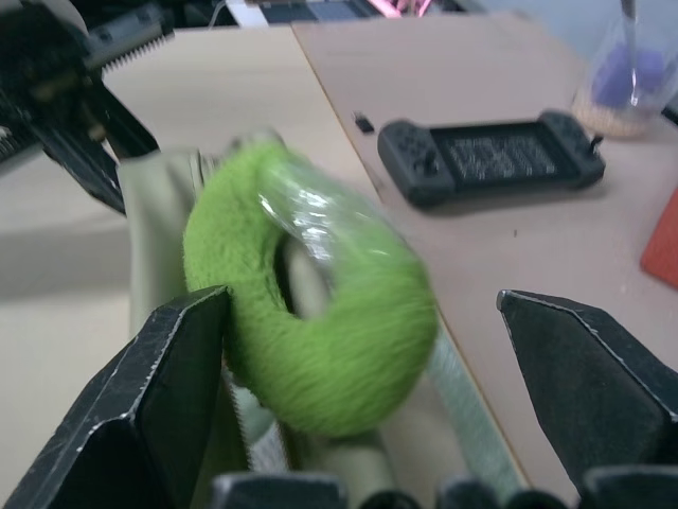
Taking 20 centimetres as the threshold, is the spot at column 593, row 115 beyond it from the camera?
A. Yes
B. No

A. Yes

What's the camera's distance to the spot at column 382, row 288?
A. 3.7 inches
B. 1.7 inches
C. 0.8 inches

A. 3.7 inches

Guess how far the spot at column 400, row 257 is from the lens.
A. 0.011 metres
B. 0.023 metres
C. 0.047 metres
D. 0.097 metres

D. 0.097 metres

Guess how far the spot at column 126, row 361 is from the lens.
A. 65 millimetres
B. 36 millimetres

A. 65 millimetres

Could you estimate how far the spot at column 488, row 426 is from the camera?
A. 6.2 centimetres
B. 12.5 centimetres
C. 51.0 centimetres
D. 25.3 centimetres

D. 25.3 centimetres

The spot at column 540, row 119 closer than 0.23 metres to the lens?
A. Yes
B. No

B. No

